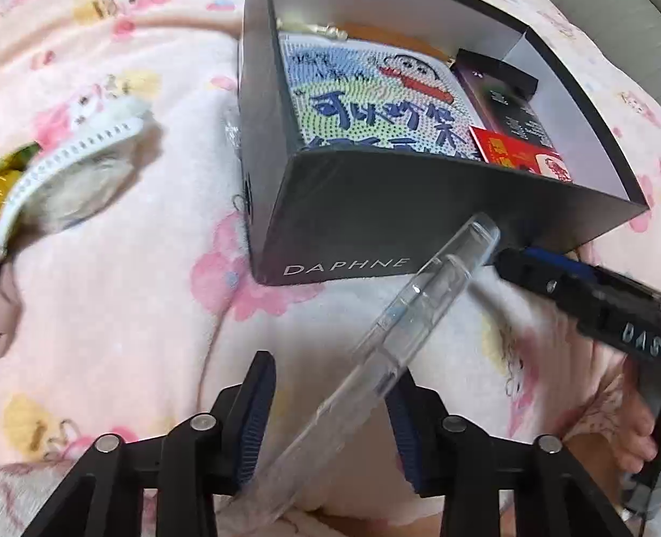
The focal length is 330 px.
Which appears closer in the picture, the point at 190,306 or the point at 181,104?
the point at 190,306

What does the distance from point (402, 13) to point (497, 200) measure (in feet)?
0.858

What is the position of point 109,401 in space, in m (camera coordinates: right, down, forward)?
(-0.116, 0.069, 0.135)

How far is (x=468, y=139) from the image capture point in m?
0.224

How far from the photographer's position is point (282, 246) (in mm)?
137

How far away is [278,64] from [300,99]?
3.95 inches

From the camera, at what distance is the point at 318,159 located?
0.089m

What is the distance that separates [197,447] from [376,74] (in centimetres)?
25.4

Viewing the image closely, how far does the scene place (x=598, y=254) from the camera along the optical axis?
27.2 cm

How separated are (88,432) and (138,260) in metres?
0.102

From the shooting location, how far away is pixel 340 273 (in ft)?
0.592

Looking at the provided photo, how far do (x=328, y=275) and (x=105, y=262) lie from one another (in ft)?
0.414

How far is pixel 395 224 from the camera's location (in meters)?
0.135

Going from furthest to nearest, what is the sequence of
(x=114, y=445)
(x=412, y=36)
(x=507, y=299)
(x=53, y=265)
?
(x=412, y=36), (x=507, y=299), (x=53, y=265), (x=114, y=445)

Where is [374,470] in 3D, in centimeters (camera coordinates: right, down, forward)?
(2.6, 11.4, 16.1)

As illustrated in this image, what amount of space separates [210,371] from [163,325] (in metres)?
0.035

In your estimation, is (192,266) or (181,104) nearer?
(192,266)

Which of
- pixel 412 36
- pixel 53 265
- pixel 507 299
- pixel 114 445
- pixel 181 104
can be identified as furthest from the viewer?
pixel 412 36

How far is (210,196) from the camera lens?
184 millimetres

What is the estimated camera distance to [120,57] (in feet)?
0.643

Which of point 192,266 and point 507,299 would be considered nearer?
point 192,266

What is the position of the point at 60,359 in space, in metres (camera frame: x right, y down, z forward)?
(-0.147, 0.049, 0.130)

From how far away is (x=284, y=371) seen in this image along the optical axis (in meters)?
0.167
